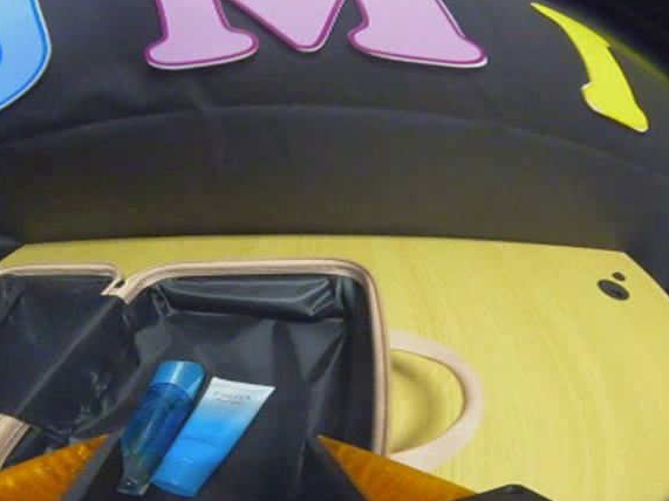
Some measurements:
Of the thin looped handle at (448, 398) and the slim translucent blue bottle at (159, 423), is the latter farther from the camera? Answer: no
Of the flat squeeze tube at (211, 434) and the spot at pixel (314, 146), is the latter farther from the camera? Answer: yes
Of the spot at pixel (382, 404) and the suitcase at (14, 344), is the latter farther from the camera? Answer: yes
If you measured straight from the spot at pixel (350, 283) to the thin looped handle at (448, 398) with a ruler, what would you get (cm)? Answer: 13.9 cm
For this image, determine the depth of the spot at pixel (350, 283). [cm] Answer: 32.4 cm
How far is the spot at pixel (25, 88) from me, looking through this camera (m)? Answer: 0.298 m
